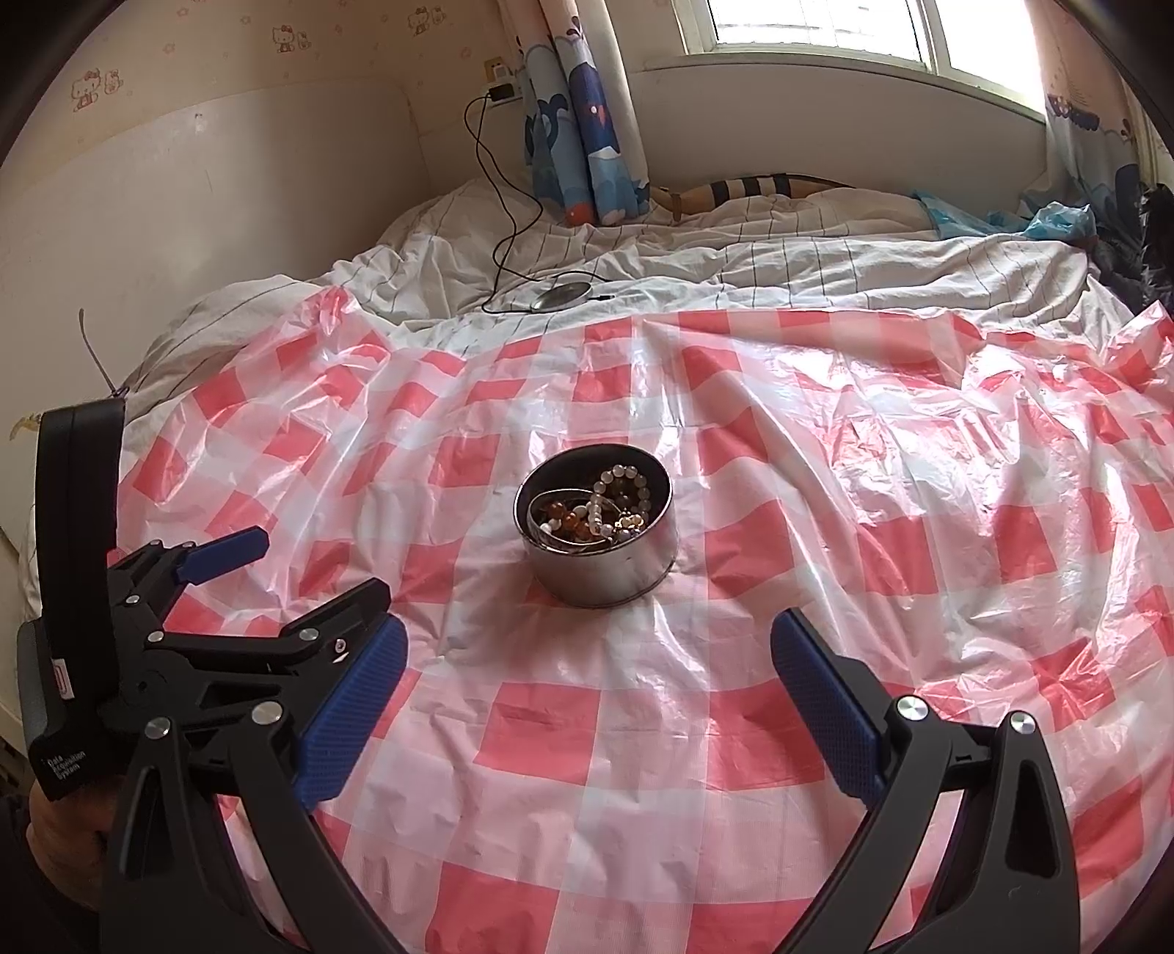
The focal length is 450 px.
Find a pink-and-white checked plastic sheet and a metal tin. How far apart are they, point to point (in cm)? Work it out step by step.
Pink-and-white checked plastic sheet: pixel (960, 498), depth: about 23.1 cm
Metal tin: pixel (609, 577), depth: about 25.0 cm
Offset in the image plane: about 24.5 cm
Depth offset = 25.0 - 23.1 = 1.9 cm
Straight-line distance = sqrt(offset in the image plane^2 + depth offset^2) = sqrt(24.5^2 + 1.9^2) = 24.6 cm
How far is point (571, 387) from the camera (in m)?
0.444
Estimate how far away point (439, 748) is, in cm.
20.3
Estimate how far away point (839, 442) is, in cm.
30.8
